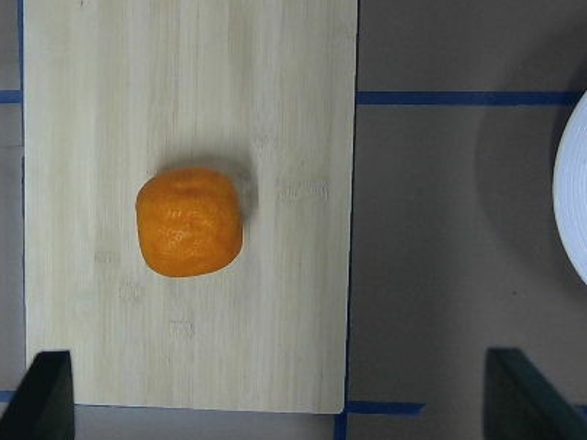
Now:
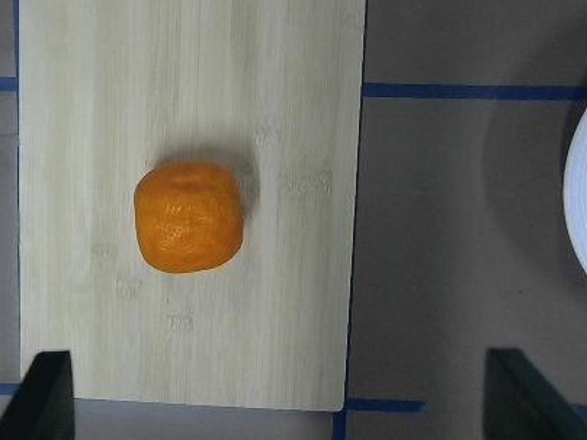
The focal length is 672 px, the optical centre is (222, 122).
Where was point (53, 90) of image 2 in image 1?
[56, 102]
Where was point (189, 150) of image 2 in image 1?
[189, 158]
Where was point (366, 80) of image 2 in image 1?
[360, 89]
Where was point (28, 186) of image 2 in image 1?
[33, 196]
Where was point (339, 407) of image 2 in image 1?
[339, 409]
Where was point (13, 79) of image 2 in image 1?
[18, 92]
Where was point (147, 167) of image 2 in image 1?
[148, 175]
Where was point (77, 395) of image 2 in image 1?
[80, 401]
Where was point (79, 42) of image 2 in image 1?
[81, 55]
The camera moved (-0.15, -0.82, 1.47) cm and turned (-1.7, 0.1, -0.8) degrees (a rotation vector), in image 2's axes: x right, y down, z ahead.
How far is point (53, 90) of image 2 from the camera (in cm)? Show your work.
Match in image 1: (56, 102)
Lens distortion: small
Without the rotation = (56, 102) rotated by (1.7, -0.1, 0.8) degrees = (55, 80)
Shift in y = 80 - 90 = -10 px
Pixels from centre = 80 - 122 = -42 px
Depth = (focal length * move down - pixels from centre * move ahead) / shift = (672 * (-0.82) - (-42) * 1.47) / (-10) = (-551.04 - (-61.74)) / (-10) = -489.3 / (-10) = 48.9 cm
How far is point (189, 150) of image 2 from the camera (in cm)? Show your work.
Match in image 1: (189, 158)
Lens distortion: small
Without the rotation = (189, 158) rotated by (1.7, -0.1, 0.8) degrees = (188, 138)
Shift in y = 138 - 150 = -12 px
Pixels from centre = 138 - 122 = 16 px
Depth = (focal length * move down - pixels from centre * move ahead) / shift = (672 * (-0.82) - 16 * 1.47) / (-12) = (-551.04 - 23.52) / (-12) = -574.56 / (-12) = 47.9 cm
